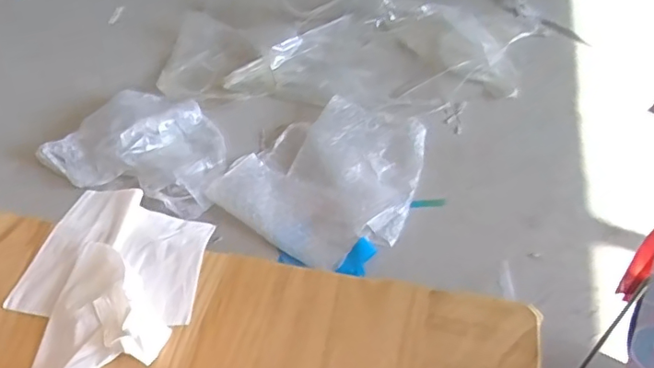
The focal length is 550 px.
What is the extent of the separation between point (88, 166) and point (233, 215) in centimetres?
37.7

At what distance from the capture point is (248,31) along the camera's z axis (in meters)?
1.47

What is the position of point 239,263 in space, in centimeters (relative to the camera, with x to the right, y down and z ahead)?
(-8.8, 8.0, 55.3)

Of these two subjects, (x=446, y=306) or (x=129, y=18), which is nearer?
(x=446, y=306)

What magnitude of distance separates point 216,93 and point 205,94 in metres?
0.03

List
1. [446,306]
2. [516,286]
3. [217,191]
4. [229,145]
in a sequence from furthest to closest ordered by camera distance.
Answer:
[229,145] → [217,191] → [516,286] → [446,306]

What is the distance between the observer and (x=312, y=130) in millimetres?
1312

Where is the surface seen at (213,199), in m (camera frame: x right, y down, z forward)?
(-0.250, 0.033, 1.211)

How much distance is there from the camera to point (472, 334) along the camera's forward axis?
48.5 cm

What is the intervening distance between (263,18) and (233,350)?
3.709ft

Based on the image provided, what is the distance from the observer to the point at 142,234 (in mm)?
591

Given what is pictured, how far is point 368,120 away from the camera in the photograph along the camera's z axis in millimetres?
1288

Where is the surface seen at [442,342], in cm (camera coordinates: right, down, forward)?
(10.1, 13.9, 48.3)

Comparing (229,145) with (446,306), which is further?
(229,145)

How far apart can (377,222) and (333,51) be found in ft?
1.94

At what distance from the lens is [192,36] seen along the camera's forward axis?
61.06 inches

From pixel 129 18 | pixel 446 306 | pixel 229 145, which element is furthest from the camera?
pixel 129 18

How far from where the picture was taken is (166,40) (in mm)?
1562

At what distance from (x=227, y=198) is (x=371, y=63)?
0.53 metres

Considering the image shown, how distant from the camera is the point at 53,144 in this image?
127.2 cm

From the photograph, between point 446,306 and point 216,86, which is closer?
point 446,306

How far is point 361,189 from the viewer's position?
1162 millimetres

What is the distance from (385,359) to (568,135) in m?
0.78
